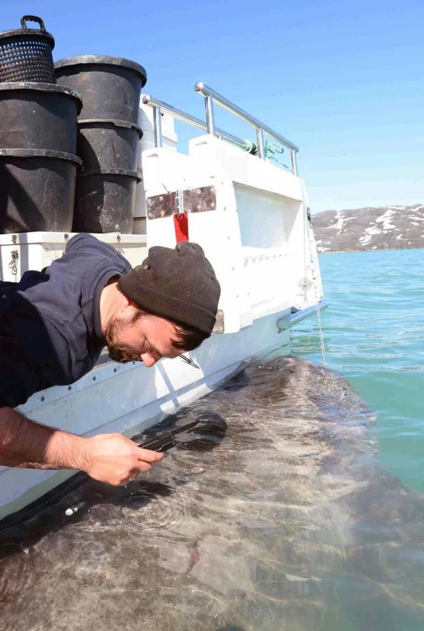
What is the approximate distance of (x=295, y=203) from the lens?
242 inches

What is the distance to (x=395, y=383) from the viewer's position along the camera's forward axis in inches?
226

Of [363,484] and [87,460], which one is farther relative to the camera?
[363,484]

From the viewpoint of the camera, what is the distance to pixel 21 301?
1980mm

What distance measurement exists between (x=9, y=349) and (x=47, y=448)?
1.32ft

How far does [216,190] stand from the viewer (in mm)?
3941

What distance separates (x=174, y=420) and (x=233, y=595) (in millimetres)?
1905

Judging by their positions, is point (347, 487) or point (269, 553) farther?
point (347, 487)

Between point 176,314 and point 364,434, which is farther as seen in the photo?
point 364,434

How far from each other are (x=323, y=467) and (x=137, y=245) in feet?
7.72

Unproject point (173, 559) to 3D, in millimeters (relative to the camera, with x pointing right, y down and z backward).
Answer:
(-174, 1114, -2486)

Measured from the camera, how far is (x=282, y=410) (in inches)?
175

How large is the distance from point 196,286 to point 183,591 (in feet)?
4.25

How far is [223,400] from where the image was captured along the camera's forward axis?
4574mm

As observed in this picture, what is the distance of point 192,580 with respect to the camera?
2.36 metres

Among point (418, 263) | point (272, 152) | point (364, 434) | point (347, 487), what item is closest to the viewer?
point (347, 487)

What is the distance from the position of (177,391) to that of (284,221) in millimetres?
2654

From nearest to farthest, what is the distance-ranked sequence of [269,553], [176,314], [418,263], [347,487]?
[176,314], [269,553], [347,487], [418,263]

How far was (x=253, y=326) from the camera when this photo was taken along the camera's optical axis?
18.3 ft

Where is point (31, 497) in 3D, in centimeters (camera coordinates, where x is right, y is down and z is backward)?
(-96, 97, -290)

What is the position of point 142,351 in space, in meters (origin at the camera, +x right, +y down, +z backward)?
(-0.28, 0.15, -2.22)

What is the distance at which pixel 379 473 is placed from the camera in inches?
135

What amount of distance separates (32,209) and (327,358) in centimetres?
444
